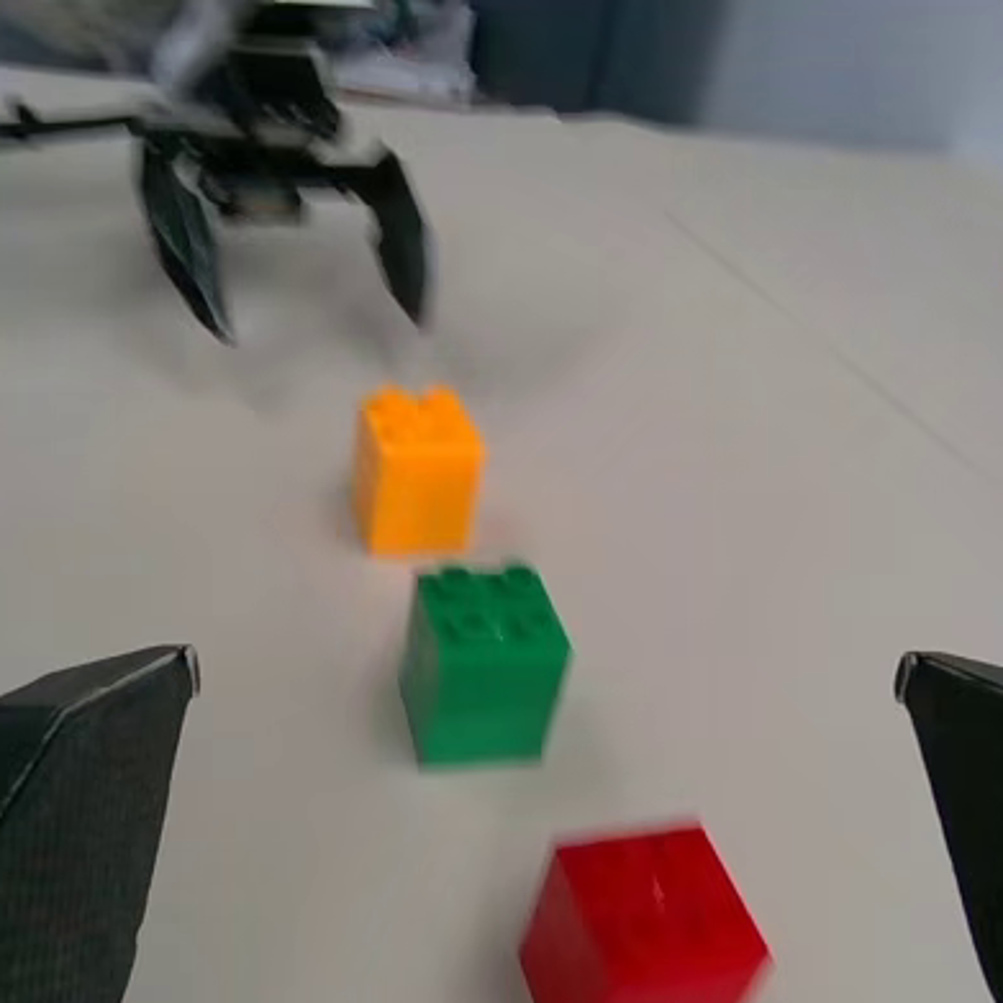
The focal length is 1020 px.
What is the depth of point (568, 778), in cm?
24.5
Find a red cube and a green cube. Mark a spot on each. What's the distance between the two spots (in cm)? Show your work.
Red cube: at (647, 947), depth: about 16.8 cm
Green cube: at (483, 663), depth: about 22.0 cm
Gap across the image: about 5.2 cm
Depth gap = 22.0 - 16.8 = 5.2 cm
Straight-line distance = sqrt(gap across the image^2 + depth gap^2) = sqrt(5.2^2 + 5.2^2) = 7.4 cm
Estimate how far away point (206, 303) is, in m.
0.335
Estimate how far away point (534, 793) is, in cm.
23.8
